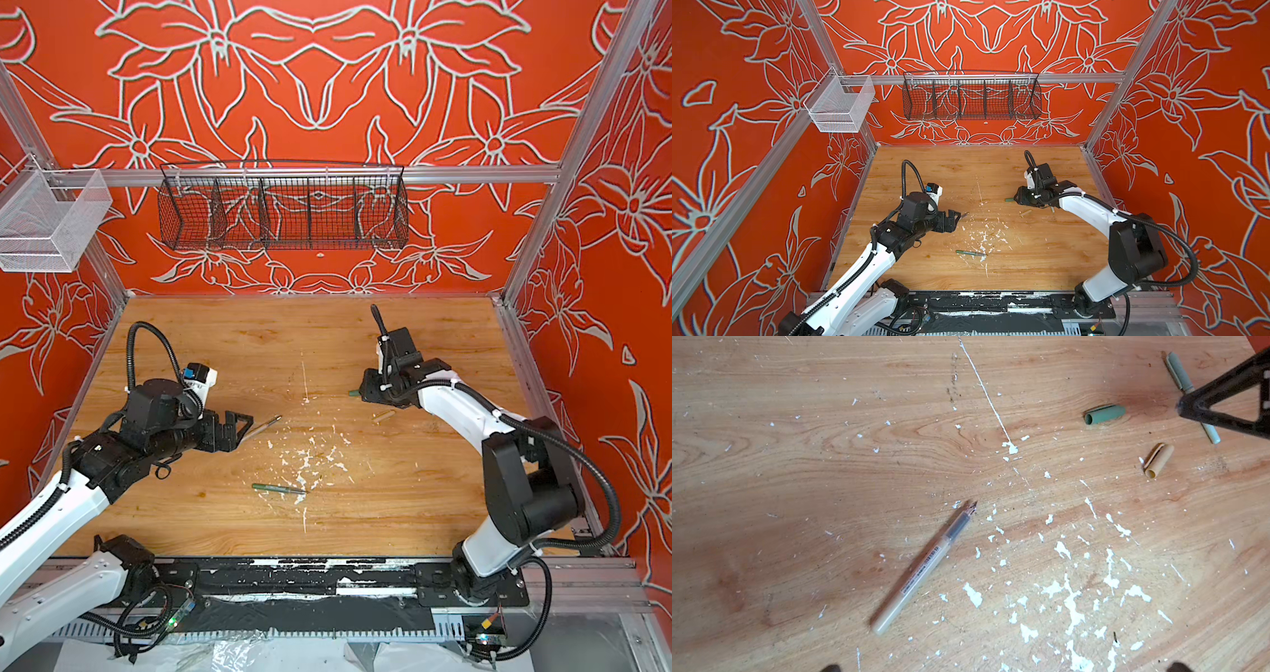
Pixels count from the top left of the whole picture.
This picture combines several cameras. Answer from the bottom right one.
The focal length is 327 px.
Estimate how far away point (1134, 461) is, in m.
0.390
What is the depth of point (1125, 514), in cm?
35.8
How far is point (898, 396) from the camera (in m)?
0.307
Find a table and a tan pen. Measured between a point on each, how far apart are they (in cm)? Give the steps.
Table: at (732, 416), depth: about 25.1 cm
Tan pen: at (918, 574), depth: about 25.3 cm
Gap across the image: about 18.4 cm
Depth gap = 25.3 - 25.1 = 0.2 cm
Total distance = sqrt(gap across the image^2 + depth gap^2) = sqrt(18.4^2 + 0.2^2) = 18.4 cm
